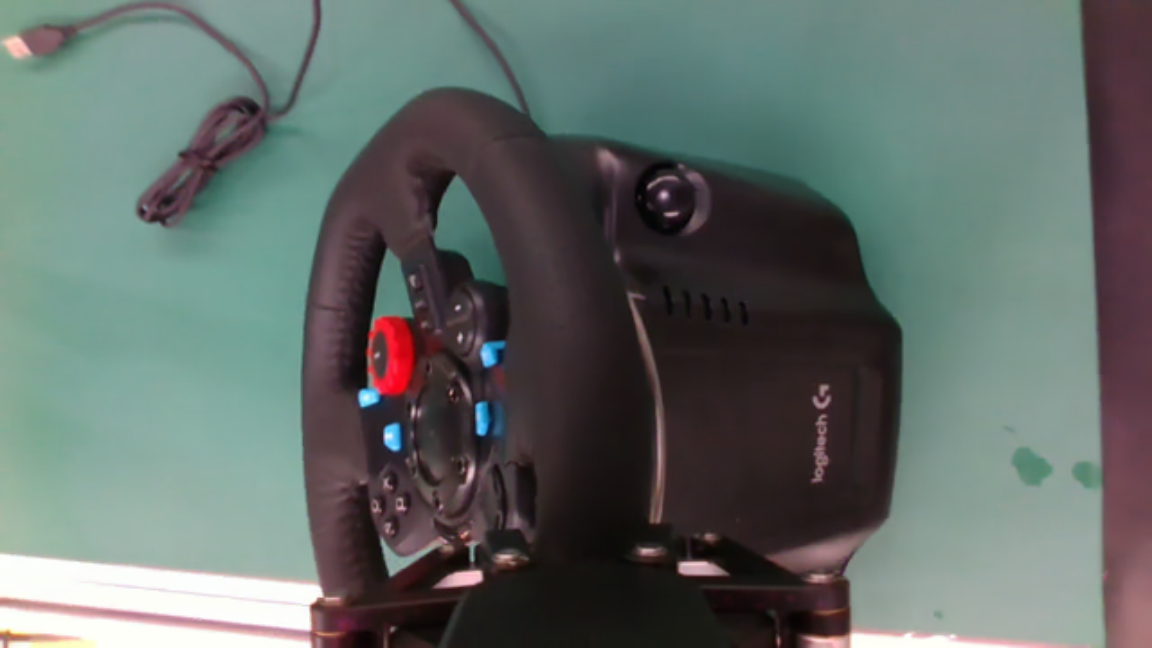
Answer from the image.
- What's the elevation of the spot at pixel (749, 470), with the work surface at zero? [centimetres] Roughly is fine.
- approx. 13 cm
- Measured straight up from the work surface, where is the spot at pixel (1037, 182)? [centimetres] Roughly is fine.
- approx. 0 cm
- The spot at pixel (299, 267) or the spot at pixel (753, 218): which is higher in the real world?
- the spot at pixel (753, 218)
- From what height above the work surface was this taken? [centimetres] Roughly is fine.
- approx. 48 cm
